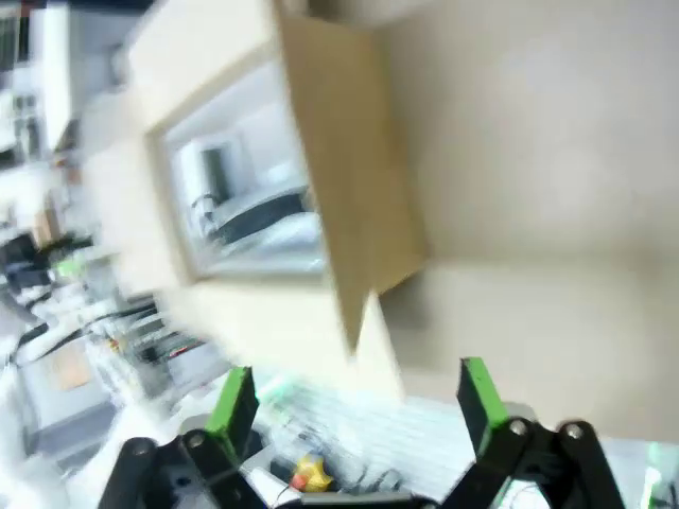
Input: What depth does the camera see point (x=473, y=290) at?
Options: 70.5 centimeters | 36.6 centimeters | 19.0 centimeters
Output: 36.6 centimeters
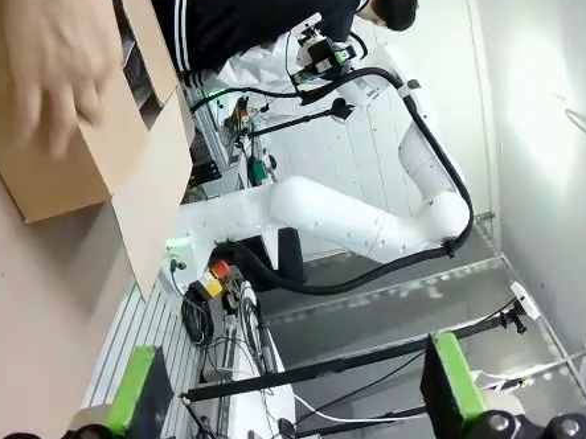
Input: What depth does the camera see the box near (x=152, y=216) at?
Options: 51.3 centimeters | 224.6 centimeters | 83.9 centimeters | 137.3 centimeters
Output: 51.3 centimeters
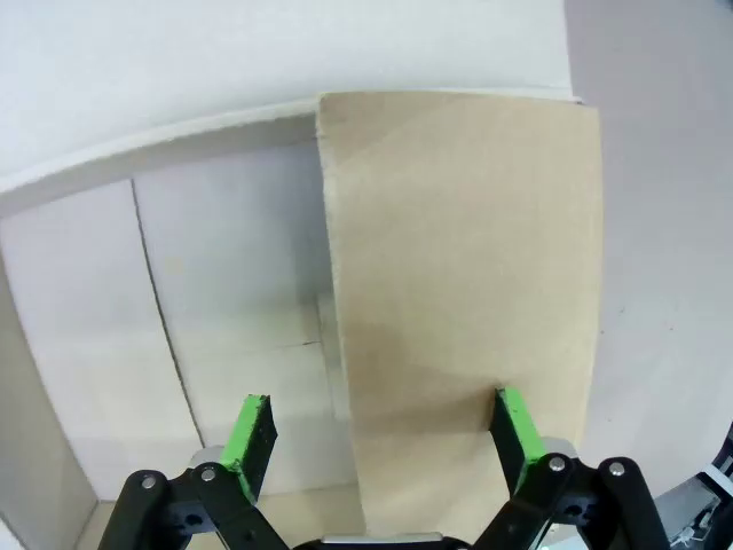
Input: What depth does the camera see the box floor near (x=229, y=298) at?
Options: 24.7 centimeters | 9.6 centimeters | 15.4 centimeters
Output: 24.7 centimeters
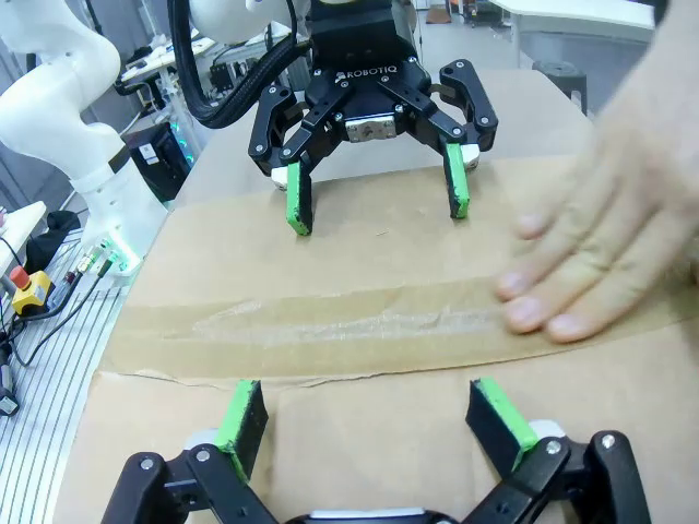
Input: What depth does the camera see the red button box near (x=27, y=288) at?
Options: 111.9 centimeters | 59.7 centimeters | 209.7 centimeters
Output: 59.7 centimeters
